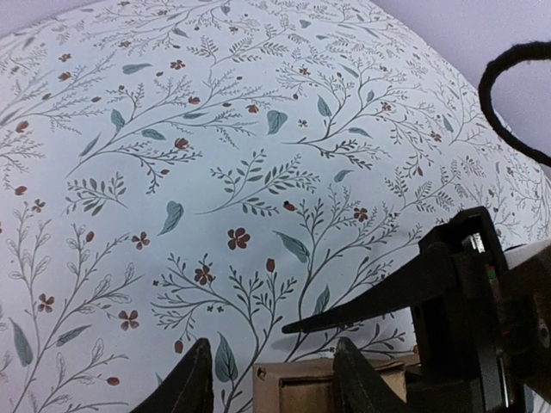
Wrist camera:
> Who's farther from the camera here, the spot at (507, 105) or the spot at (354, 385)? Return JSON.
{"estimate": "spot at (507, 105)"}
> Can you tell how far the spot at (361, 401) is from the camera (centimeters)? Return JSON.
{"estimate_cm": 6.1}
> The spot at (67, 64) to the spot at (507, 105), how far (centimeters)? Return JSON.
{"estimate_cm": 72.1}
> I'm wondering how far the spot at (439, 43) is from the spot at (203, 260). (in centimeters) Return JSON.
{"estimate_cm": 64.5}
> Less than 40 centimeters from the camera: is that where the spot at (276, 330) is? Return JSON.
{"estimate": true}
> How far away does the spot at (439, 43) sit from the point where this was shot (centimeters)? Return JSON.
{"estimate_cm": 50.6}
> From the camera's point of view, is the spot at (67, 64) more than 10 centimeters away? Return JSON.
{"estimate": true}
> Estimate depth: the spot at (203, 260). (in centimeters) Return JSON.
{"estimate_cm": 19.2}
